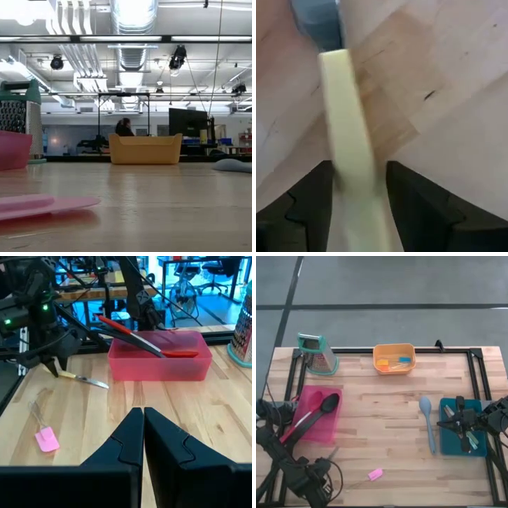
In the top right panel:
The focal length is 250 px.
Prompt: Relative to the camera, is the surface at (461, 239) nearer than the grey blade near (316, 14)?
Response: yes

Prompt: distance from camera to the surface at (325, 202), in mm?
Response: It's about 78 mm away.

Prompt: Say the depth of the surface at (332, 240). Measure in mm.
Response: About 126 mm from the camera.

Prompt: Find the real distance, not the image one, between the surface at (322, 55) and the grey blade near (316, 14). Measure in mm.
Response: About 14 mm.

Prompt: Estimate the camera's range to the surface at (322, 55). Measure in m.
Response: About 0.09 m from the camera.

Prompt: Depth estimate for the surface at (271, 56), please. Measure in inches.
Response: Maybe 4 in.

